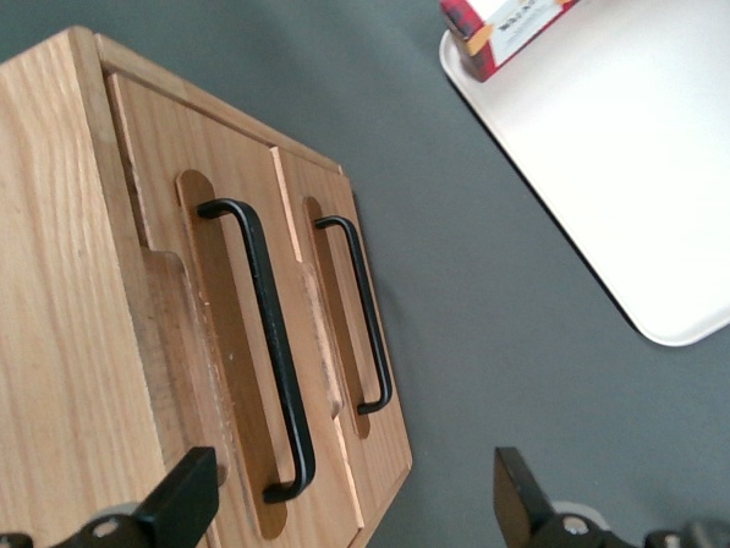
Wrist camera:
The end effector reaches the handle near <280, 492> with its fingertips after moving 0.045 metres to the left, 0.066 metres down and 0.091 metres forward.
